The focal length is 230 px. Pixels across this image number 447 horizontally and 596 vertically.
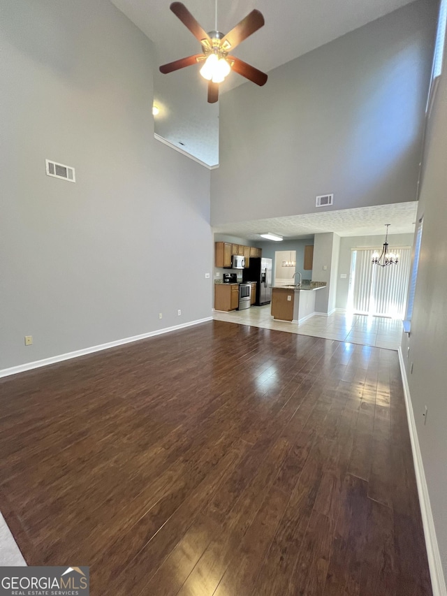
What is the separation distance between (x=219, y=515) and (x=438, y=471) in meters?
1.17

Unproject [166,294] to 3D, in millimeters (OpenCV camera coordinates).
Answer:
(-1219, -75, 5004)

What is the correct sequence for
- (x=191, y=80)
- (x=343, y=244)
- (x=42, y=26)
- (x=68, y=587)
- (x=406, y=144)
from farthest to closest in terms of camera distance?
(x=343, y=244)
(x=191, y=80)
(x=406, y=144)
(x=42, y=26)
(x=68, y=587)

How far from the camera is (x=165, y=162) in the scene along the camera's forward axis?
4.72 m

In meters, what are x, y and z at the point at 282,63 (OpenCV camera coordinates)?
(1.20, -4.79, 4.77)

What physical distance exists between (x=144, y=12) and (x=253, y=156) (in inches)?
111

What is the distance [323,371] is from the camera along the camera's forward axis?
3250mm

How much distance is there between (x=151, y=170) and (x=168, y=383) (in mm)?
3898

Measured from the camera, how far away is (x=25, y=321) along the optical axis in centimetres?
305

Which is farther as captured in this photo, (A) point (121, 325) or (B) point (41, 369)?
(A) point (121, 325)

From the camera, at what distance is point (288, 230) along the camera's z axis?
21.6 ft

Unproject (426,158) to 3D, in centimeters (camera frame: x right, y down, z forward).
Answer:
(253, -174, 292)

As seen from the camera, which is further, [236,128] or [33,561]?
[236,128]

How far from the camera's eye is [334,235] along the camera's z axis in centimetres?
664

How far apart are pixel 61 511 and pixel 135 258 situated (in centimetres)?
365

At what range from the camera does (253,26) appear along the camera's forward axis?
2.32 meters

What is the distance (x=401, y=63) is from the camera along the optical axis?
3.69 metres

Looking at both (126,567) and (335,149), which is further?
(335,149)

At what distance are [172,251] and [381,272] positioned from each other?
629 centimetres

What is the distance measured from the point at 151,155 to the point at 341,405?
16.5ft

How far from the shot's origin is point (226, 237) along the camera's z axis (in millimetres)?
7832

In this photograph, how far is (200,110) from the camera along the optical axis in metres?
5.54

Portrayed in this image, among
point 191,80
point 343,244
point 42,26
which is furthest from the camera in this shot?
point 343,244
